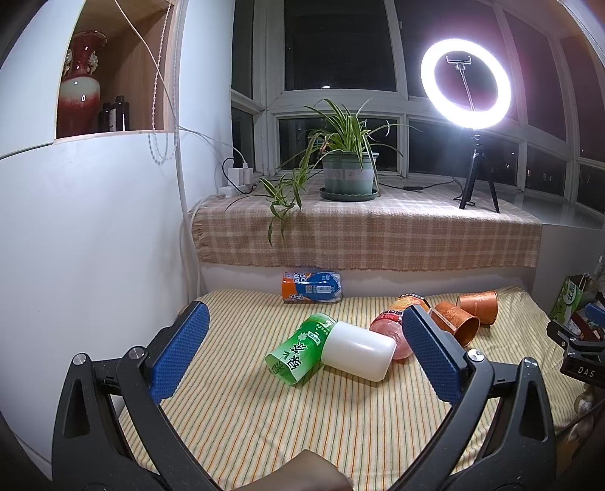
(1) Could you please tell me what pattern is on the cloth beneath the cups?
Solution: The cloth has a pattern of thin stripes.
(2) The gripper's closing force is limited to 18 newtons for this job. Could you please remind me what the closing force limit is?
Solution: The closing force limit is 18 newtons.
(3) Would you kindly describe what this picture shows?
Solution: A robot gripper reaches over a cloth-covered surface with several cups lying on it, in front of a windowsill holding a plant and a lit ring light.
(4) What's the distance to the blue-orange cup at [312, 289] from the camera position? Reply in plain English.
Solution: The distance from the camera to the blue-orange cup at [312, 289] is 46.8 centimetres.
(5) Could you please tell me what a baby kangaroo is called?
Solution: A joey
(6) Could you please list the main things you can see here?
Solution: Cups, potted plant, ring light, vase, windows, gripper
